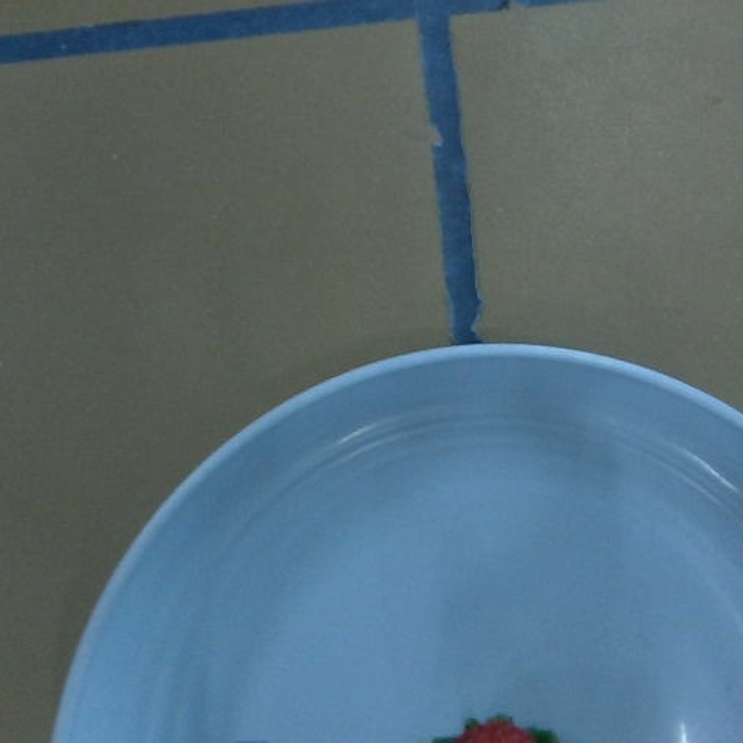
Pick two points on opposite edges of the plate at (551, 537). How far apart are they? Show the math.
Physical span ≈ 9.2 cm
Edge pixels: (487, 345), (487, 714)
Span in pixels = 714 − 345 = 369 px
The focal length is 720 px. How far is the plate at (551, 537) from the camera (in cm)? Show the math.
Distance = focal length × physical span ÷ span in pixels = 720 × 9.2 ÷ 369 = 18.0 cm
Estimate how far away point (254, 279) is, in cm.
20.4
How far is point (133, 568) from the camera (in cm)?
15.9
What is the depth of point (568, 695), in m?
0.18
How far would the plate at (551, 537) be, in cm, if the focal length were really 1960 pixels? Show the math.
Distance = focal length × physical span ÷ span in pixels = 1960 × 9.2 ÷ 369 = 48.9 cm
